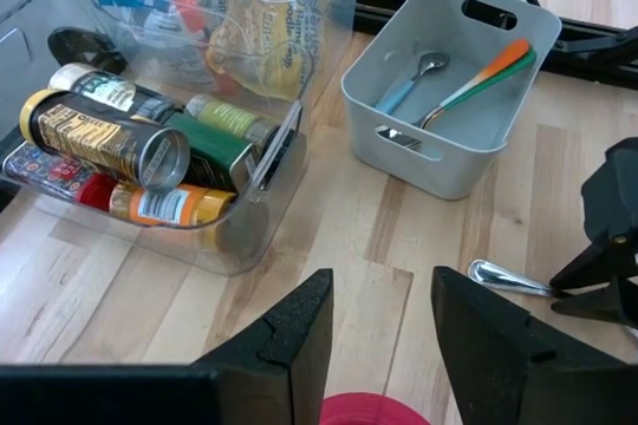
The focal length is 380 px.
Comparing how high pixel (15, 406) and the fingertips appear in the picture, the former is lower.
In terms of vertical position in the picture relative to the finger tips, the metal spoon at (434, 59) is further up.
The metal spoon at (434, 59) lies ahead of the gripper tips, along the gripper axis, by 35.8 cm.
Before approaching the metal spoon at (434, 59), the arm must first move 8.2 cm right and 7.4 cm up.
